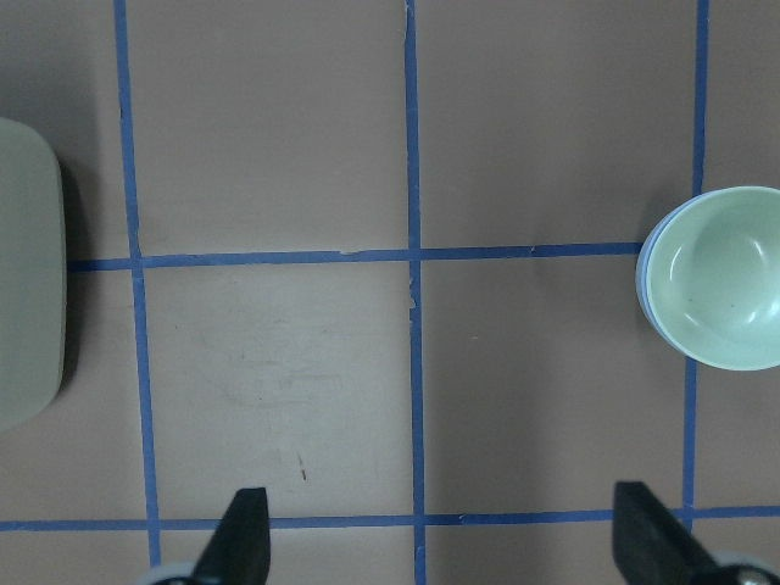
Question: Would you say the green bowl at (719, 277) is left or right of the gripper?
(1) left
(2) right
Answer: (2) right

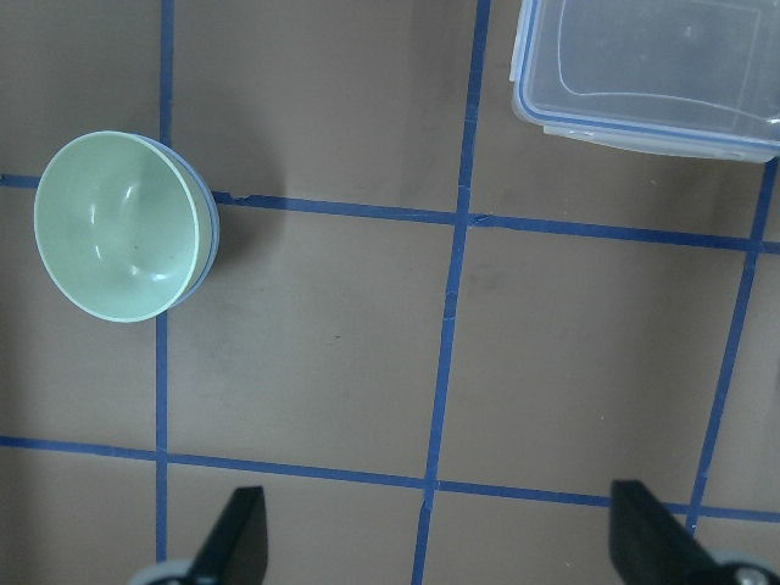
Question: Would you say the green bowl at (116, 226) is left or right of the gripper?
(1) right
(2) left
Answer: (2) left

